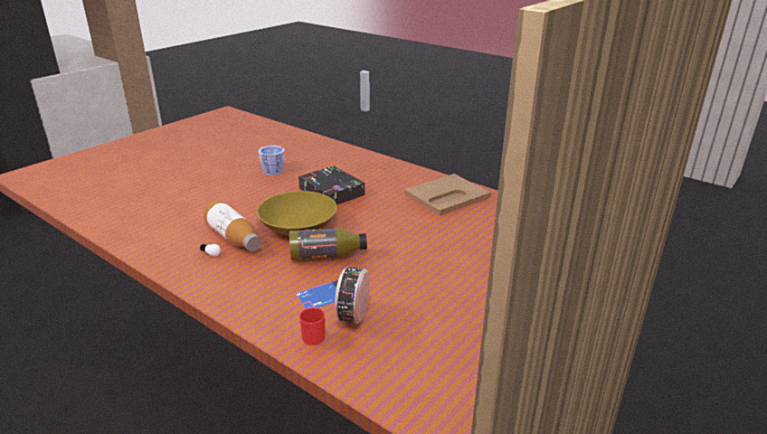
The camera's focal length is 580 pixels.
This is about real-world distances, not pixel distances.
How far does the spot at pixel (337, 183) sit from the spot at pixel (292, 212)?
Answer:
About 13 centimeters
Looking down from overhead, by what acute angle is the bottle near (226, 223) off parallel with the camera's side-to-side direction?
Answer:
About 50°
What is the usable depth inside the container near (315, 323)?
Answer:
About 4 centimeters
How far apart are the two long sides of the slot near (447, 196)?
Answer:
About 3 centimeters
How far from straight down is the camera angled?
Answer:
About 61°
